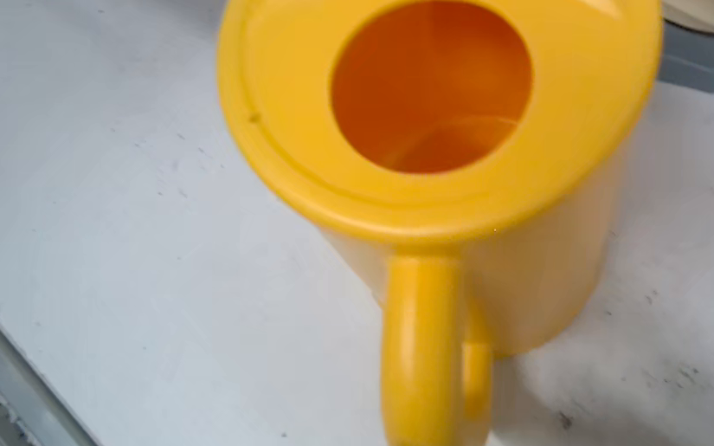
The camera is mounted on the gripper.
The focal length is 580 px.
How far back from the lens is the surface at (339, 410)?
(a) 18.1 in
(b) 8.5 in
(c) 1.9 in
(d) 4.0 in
b
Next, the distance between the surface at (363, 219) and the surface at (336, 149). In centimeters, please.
1.5 cm.
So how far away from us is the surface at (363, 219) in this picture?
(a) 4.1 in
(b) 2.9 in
a
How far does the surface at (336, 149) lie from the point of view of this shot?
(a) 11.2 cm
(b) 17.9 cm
a
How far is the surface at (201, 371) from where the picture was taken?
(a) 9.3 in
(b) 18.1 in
a
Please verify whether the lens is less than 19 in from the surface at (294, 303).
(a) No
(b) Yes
b
